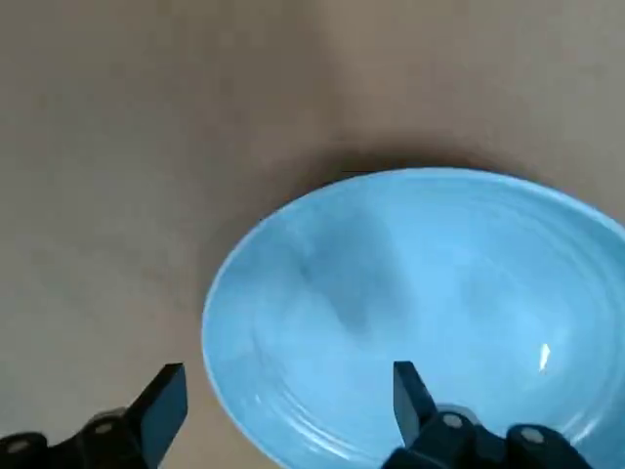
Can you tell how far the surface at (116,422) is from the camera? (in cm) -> 10.0 centimeters
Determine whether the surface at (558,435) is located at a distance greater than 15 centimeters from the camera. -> no
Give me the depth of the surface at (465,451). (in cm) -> 8.6 centimeters
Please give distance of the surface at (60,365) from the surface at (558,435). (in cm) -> 27.8 centimeters
